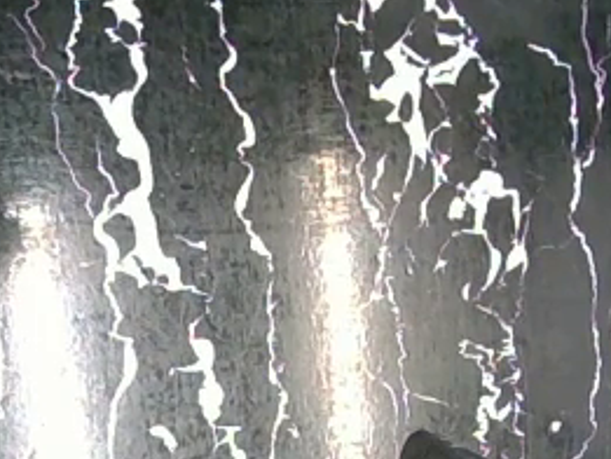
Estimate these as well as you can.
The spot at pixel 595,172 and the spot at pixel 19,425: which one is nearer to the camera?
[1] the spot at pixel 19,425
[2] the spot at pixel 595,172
1
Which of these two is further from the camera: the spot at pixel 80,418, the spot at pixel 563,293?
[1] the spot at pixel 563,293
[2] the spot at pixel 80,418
1
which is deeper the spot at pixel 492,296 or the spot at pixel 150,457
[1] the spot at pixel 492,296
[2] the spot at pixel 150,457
1
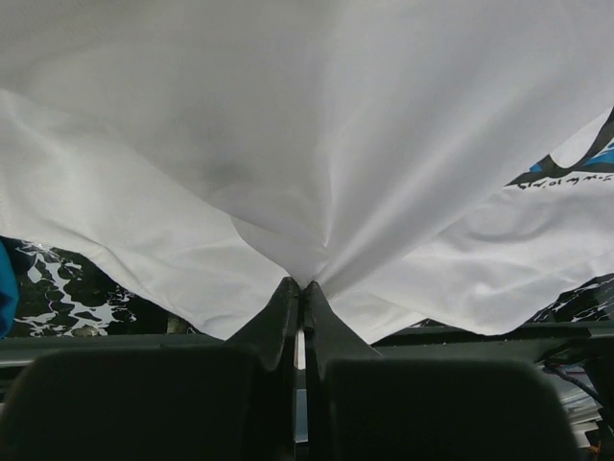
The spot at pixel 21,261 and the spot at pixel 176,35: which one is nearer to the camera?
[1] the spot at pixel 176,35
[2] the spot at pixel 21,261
1
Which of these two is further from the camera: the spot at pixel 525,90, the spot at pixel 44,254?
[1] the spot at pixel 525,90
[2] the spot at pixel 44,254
2
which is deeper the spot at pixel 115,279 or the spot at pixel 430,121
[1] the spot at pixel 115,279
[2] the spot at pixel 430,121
1
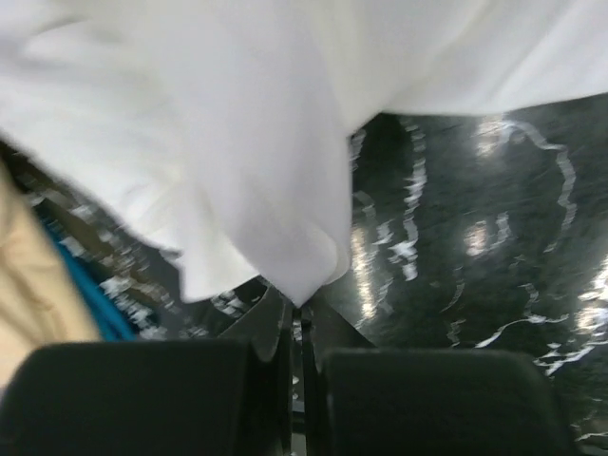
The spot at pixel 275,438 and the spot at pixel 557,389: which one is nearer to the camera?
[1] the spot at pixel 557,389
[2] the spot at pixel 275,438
2
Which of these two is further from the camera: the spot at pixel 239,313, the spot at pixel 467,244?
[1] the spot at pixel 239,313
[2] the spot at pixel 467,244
1
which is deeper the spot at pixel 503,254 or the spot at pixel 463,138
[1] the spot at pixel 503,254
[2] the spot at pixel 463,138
1
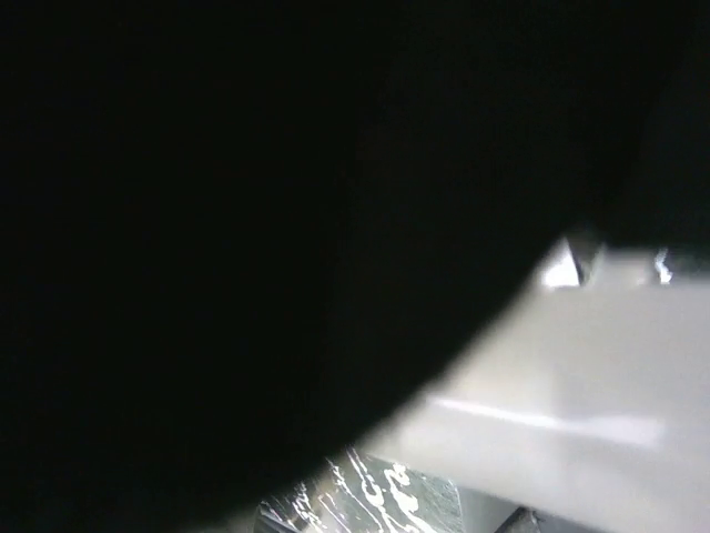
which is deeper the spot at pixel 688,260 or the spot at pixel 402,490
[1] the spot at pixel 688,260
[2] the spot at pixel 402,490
2
